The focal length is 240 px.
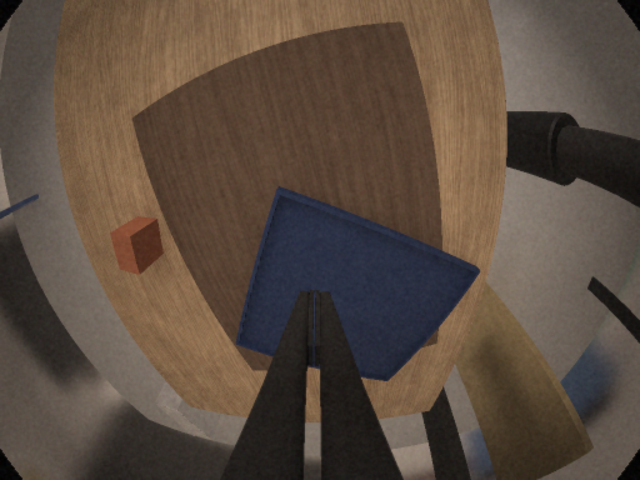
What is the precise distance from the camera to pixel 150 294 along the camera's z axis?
28.3 centimetres

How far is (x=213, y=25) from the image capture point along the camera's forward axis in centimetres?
14.5

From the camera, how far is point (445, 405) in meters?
1.102

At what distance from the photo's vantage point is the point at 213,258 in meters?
0.248

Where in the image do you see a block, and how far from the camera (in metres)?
(138,244), 0.200 metres

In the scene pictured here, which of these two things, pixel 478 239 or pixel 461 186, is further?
pixel 478 239

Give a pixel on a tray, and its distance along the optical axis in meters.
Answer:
[360,279], 0.248 meters

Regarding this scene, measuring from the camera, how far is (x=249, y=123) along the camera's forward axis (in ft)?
0.617

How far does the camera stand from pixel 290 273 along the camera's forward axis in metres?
0.248

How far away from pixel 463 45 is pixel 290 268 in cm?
29.2

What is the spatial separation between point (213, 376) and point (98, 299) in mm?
2436

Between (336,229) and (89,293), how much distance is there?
283.8cm

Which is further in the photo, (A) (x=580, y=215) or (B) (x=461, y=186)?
(A) (x=580, y=215)

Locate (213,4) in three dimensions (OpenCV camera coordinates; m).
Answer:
(-0.105, -0.231, 0.133)

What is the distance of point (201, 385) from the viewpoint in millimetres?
386

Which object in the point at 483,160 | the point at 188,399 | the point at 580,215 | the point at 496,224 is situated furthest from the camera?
the point at 580,215

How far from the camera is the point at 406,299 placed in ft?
0.849

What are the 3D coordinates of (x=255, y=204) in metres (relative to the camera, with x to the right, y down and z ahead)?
(-0.062, -0.034, 0.220)

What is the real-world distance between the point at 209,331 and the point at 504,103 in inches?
18.48
